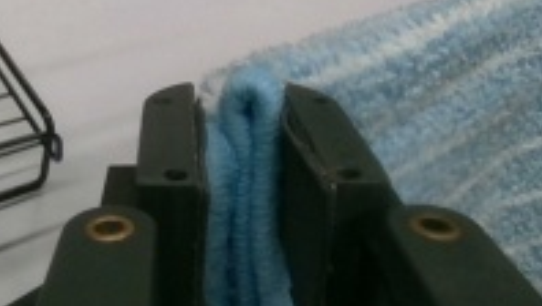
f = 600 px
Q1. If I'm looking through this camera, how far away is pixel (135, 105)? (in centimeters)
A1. 35.1 centimeters.

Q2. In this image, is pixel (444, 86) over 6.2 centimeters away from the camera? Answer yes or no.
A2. Yes.

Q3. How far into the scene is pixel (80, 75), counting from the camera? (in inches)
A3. 14.0 inches.

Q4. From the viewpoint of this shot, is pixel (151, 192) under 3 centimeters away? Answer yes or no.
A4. No.

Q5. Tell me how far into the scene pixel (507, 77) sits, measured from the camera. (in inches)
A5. 6.0 inches.

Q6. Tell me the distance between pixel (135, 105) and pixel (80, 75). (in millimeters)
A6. 41 millimeters.

